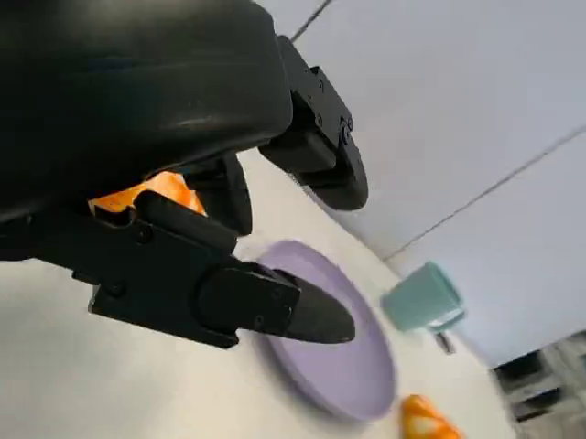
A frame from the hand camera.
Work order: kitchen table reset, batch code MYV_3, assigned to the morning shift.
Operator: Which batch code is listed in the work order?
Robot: MYV_3
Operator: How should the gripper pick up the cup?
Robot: Close the fingers gently around its sides and keep it level while lifting.
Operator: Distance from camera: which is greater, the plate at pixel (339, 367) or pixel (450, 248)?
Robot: Pixel (450, 248).
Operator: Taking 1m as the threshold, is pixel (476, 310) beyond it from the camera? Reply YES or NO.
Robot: NO.
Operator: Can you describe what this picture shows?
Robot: Black gripper fingers reach over a pale surface holding a purple plate, a teal cup and some orange items, with a light wall or panel behind.
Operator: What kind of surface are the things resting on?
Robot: A pale, off-white tabletop or counter
